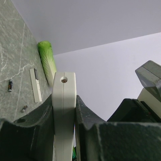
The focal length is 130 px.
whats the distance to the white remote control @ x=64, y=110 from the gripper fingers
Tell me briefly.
Something like 38 millimeters.
